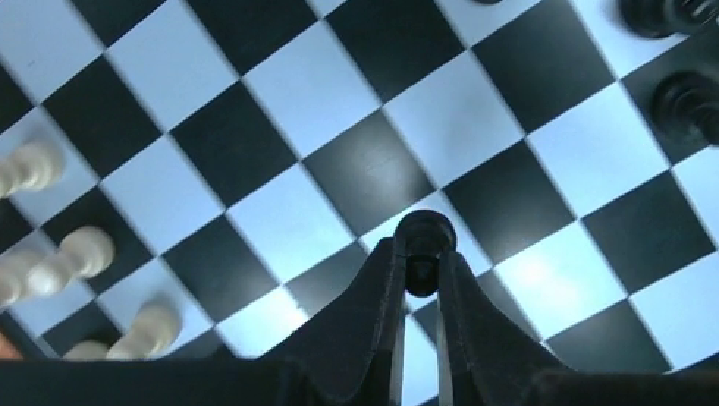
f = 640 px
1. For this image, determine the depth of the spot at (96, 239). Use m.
0.225 meters
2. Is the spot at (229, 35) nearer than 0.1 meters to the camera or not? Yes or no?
No
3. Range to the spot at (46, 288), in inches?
8.2 inches
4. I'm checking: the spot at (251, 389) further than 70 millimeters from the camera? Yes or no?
No
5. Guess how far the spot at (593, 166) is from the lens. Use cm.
18.6 centimeters
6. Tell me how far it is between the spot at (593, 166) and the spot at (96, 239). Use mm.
166 millimeters
